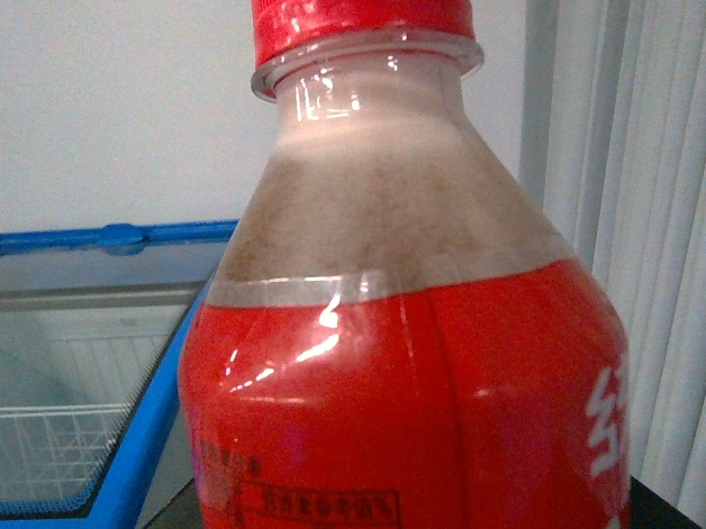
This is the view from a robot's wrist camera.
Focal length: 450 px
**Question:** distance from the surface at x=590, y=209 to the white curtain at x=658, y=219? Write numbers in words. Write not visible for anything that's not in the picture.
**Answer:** One hundred thirty-one millimetres.

